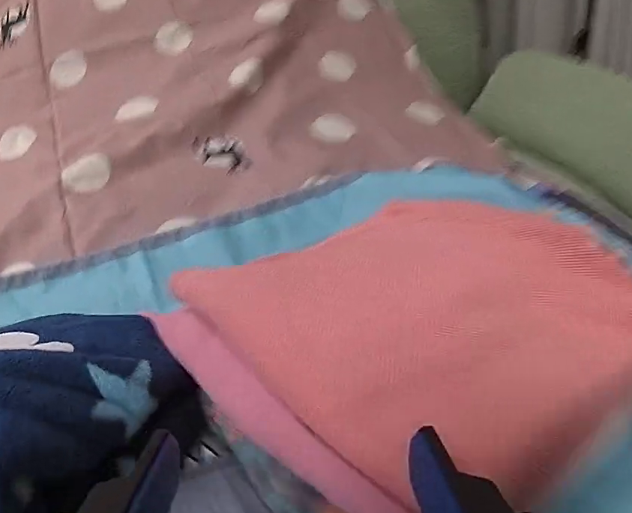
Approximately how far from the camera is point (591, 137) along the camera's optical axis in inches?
30.23

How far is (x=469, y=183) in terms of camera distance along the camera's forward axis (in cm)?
55.7

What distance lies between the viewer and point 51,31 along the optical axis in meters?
0.69

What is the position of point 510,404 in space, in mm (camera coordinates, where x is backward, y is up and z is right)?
(-141, -48, 67)

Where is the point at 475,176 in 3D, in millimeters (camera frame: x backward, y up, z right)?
(-581, 110, 210)

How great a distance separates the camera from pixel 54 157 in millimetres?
578

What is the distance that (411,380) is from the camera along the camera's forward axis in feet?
0.51

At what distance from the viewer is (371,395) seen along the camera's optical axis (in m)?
0.15

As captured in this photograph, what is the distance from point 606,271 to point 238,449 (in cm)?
21.0

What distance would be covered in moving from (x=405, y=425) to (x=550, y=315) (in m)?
0.10

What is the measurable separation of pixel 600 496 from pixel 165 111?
721mm

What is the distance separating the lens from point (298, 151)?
682mm

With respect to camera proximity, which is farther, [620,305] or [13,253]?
[13,253]

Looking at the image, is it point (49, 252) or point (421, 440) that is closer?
point (421, 440)

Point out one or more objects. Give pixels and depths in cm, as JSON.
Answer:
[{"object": "pink garment", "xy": [304, 441], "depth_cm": 14.7}, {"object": "dotted brown blanket", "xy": [107, 120], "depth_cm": 65.4}]

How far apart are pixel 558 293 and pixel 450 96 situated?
3.075 feet

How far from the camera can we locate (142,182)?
0.57 metres

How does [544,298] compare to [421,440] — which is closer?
[421,440]
